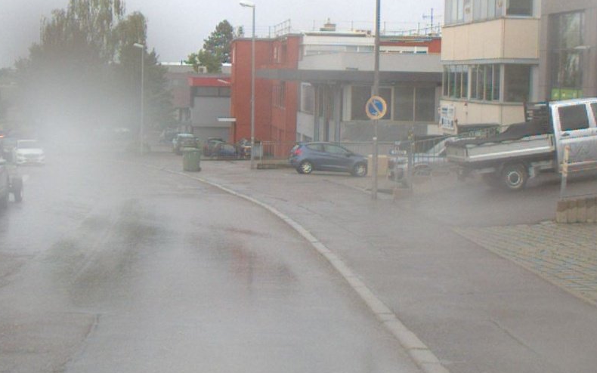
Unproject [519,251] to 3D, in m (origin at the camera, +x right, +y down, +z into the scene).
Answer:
(3.07, 0.86, 17.28)

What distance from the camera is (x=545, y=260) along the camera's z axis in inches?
629

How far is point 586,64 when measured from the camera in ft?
129

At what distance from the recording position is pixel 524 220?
2370 centimetres

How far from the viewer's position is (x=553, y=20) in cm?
4286

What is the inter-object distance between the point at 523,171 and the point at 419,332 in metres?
20.5

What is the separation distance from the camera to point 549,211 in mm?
24158

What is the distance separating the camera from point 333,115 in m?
74.5

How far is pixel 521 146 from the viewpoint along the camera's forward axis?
30.1 metres

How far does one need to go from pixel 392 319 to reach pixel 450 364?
2246 millimetres

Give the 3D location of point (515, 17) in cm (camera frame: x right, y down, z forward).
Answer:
(854, -635, 4866)

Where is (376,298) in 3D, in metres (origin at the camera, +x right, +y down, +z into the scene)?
(0.79, 1.08, 12.49)

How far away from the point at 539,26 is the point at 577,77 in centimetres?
899

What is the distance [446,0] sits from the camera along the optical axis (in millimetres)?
58395

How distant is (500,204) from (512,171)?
11.2 feet

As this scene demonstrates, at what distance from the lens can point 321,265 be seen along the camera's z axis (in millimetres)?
15881

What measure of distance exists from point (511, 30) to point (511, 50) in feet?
2.52
